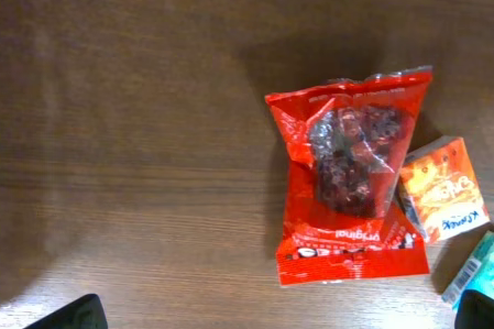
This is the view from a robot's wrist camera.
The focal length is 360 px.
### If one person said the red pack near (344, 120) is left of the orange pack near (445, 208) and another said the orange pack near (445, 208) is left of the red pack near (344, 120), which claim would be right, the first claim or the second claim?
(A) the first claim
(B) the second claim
A

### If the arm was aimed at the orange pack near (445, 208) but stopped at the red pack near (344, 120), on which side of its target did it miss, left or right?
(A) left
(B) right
A

